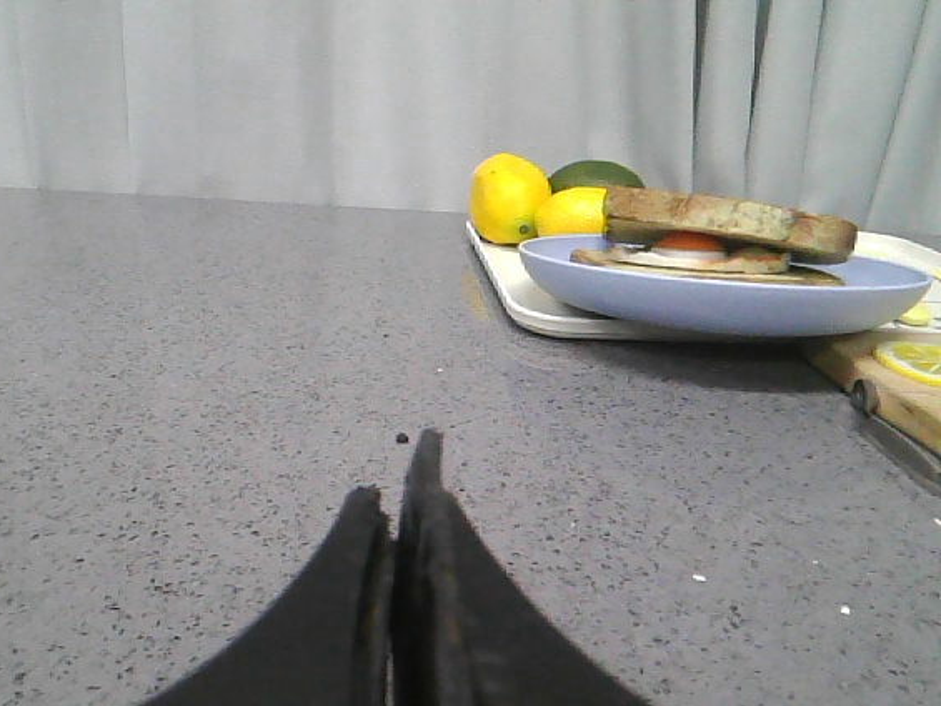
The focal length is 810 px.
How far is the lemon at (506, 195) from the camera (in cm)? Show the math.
Physical size ≈ 6.9 cm
Opposite edges: (491, 240), (520, 158)
Size in the image = √((520 − 491)² + (240 − 158)²) = 87 px
Depth = focal length × physical size / size in the image = 810 × 6.9 / 87 = 64.2 cm
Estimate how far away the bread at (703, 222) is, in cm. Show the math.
Physical size ≈ 13.4 cm
Opposite edges: (607, 212), (855, 239)
Size in the image = √((855 − 607)² + (239 − 212)²) = 249 px
Depth = focal length × physical size / size in the image = 810 × 13.4 / 249 = 43.6 cm
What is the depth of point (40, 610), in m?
0.235
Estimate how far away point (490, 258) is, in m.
0.611
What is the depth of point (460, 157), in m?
0.763
